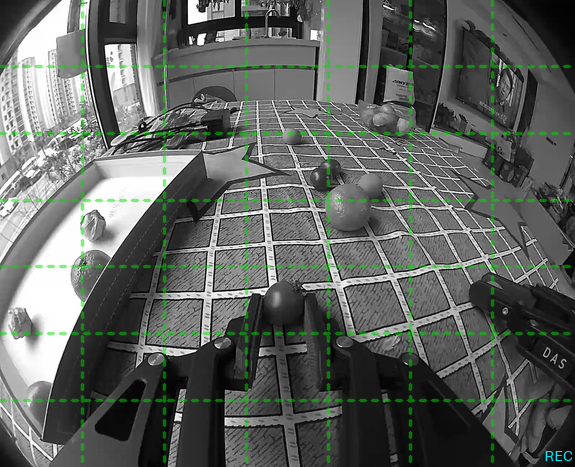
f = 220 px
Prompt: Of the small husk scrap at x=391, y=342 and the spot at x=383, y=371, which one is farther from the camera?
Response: Looks like the small husk scrap at x=391, y=342.

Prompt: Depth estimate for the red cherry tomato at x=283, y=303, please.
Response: Estimated at 4.3 inches.

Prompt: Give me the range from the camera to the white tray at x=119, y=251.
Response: Close to 4.4 inches.

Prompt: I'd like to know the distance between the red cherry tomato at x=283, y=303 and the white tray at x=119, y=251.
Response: 4.2 inches

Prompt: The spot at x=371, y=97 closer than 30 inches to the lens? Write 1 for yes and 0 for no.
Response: 0

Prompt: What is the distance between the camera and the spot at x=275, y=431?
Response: That's 3.1 inches.

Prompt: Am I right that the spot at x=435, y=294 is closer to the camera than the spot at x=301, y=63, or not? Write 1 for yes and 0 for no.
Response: 1

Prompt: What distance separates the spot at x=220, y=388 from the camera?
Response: The spot at x=220, y=388 sits about 2.3 inches away.

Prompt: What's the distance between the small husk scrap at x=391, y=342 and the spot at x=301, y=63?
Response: The distance is about 64.8 inches.

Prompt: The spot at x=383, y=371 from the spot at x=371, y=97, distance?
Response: ~68.5 inches

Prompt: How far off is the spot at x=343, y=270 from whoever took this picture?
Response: Somewhere near 5.8 inches.

